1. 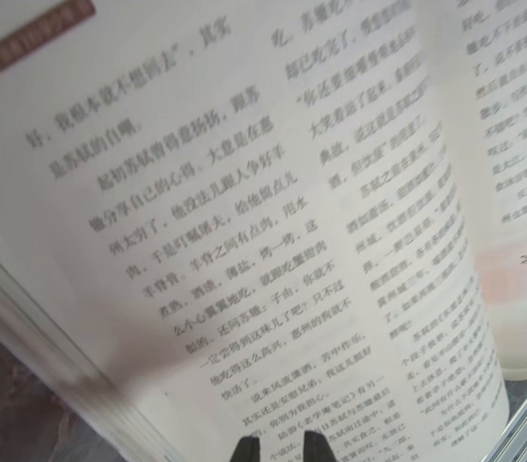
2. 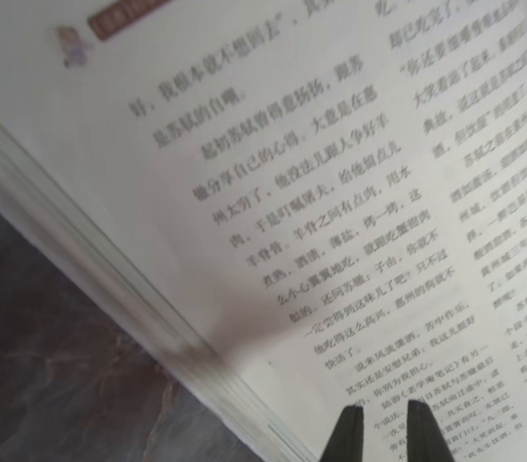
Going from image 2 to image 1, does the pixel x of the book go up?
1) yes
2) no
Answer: 2) no
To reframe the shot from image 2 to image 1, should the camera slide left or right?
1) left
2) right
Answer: 2) right
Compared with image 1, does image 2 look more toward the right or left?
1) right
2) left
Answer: 2) left
